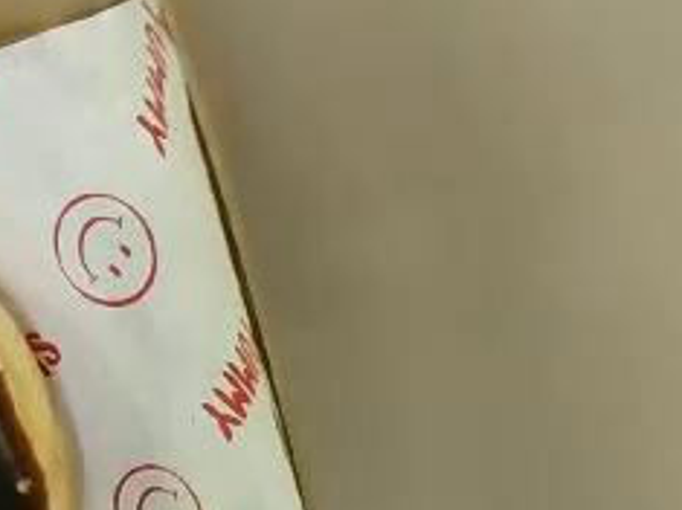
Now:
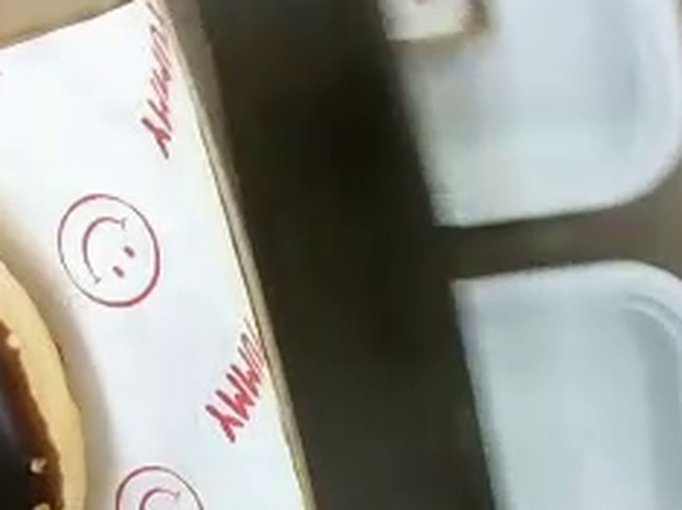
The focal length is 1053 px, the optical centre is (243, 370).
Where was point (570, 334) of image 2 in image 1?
out of view
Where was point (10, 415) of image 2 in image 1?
moved
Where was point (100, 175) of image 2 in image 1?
moved
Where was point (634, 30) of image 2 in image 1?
out of view
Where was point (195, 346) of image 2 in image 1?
moved
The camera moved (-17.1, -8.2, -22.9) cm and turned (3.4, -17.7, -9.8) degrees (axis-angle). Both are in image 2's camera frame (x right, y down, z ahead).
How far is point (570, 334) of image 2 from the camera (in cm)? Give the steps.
In image 1: out of view, so can't triangulate
Depth by eye: about 43.6 cm
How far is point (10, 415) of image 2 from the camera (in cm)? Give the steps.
In image 1: it moved, so can't triangulate
Depth by eye: about 13.9 cm
